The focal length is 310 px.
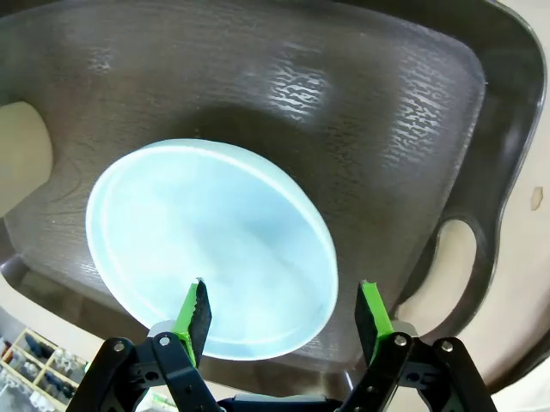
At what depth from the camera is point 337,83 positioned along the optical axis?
13.0cm

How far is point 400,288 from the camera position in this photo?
180 millimetres

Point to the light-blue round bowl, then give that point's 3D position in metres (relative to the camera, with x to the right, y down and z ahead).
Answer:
(210,249), at (-0.031, 0.017, 0.138)

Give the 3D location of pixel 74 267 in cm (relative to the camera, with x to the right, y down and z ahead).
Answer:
(-18.3, 4.9, 23.5)

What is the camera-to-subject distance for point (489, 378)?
0.733 feet

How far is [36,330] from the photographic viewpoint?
0.352 m

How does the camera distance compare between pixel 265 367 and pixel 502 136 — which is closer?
pixel 502 136

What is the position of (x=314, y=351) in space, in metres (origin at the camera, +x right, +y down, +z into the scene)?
(0.027, 0.109, 0.227)

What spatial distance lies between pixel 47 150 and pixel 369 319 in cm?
22.2

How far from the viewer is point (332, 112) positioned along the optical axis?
0.450 ft

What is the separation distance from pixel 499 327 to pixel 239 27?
0.872ft

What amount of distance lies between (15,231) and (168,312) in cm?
22.6

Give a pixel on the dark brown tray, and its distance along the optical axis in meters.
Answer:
[387,103], 0.130 meters

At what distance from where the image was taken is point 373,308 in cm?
11.5

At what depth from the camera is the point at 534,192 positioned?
5.39 inches

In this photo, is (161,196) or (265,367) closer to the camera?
(161,196)

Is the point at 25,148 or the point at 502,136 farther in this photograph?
the point at 25,148

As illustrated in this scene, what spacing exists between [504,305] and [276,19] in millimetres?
232

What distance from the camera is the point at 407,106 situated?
0.423 ft
